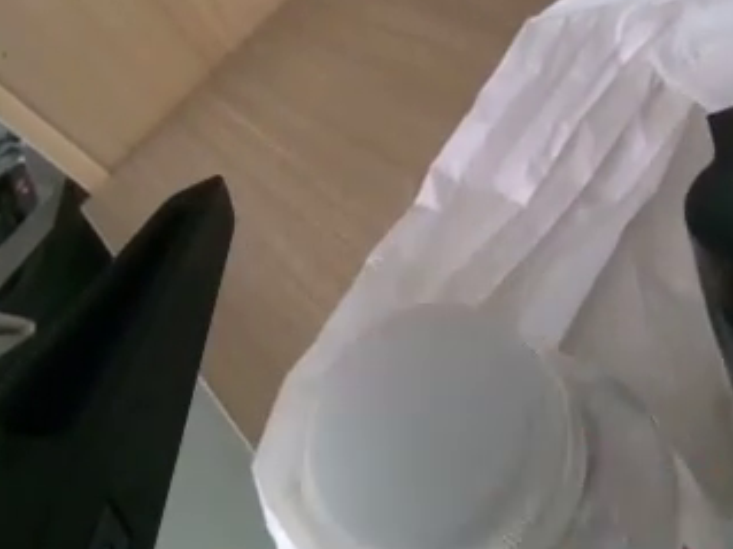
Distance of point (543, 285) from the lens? The depth is 319 millimetres.
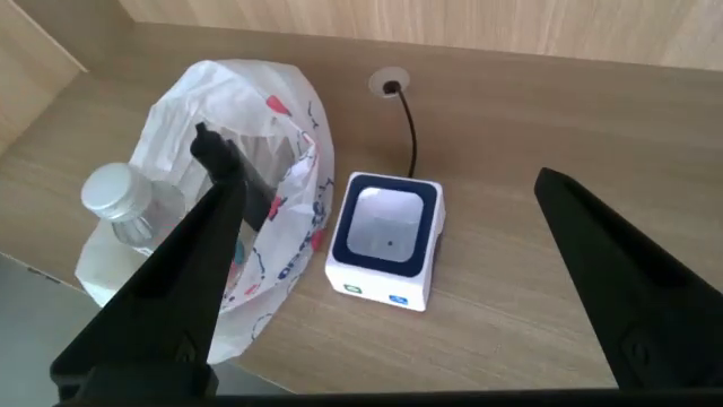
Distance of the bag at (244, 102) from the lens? The depth is 437 millimetres.
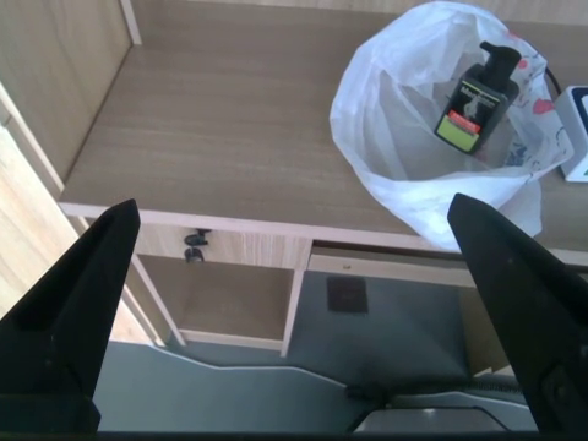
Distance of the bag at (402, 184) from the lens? The depth is 414 millimetres.
